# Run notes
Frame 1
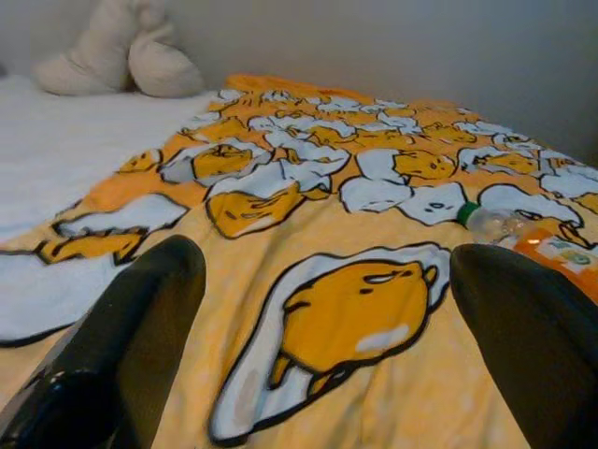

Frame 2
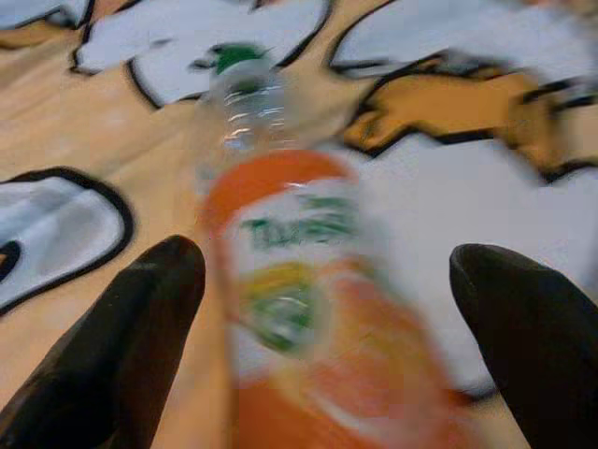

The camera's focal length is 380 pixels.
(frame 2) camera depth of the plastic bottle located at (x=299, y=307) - 3.5 in
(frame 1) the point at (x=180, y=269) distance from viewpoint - 3.3 in
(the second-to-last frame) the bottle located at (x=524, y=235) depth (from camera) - 15.2 in
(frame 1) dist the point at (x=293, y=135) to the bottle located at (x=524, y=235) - 19.6 in
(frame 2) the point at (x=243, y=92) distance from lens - 6.7 in
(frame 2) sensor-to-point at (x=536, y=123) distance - 6.4 in
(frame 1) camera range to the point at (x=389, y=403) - 9.8 in
